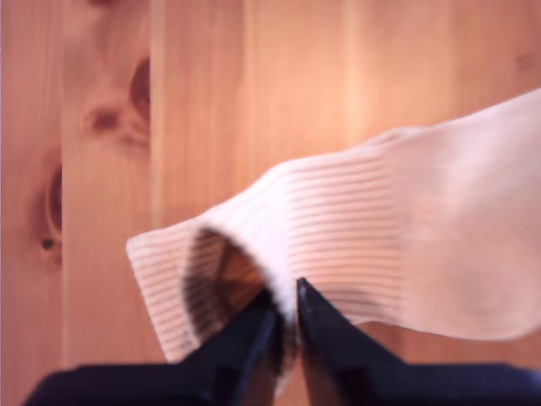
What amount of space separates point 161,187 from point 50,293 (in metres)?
0.077

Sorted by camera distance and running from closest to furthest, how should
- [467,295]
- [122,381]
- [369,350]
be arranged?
[122,381] < [369,350] < [467,295]

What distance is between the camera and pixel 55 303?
7.39 inches

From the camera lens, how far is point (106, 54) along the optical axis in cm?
18.5

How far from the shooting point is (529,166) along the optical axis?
14.4 centimetres

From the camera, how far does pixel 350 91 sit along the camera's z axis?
0.169 m

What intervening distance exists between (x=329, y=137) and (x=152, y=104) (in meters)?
0.085

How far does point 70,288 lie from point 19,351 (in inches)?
1.68

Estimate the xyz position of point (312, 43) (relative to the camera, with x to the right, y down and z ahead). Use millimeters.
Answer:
(16, -73, 172)

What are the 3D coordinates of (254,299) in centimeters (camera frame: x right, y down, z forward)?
(-0.6, 2.7, 11.3)

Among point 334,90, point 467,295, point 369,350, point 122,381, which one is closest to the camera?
point 122,381

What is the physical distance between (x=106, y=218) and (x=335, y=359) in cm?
14.3

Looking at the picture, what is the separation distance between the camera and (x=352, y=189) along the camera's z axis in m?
0.149

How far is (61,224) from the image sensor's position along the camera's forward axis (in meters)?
0.188

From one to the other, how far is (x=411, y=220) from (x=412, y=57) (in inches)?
2.86

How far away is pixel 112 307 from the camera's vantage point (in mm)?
184

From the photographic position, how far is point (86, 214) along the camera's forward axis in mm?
186

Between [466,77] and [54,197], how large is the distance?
0.197 metres

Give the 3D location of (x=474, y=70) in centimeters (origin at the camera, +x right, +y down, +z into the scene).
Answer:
(8.4, -5.8, 16.3)

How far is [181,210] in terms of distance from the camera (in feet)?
0.589

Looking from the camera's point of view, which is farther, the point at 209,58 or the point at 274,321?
the point at 209,58

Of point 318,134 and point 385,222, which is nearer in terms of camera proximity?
point 385,222

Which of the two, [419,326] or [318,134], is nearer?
[419,326]
